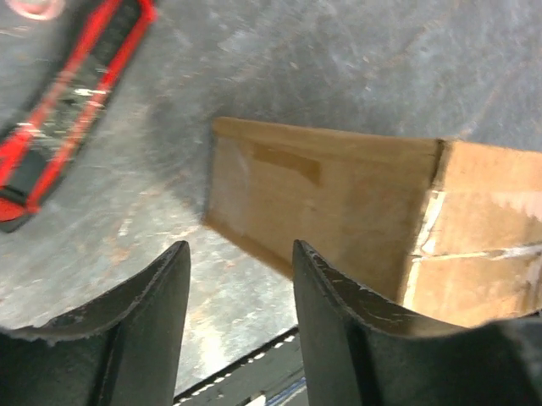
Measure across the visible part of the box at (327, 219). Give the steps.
Real size ≈ 18.2 cm
Edges: (208, 208), (541, 241)
Size in the image = √((541 - 208)² + (241 - 208)²) = 335 px
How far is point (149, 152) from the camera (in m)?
0.232
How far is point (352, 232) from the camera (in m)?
0.139
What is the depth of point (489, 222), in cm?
13.1
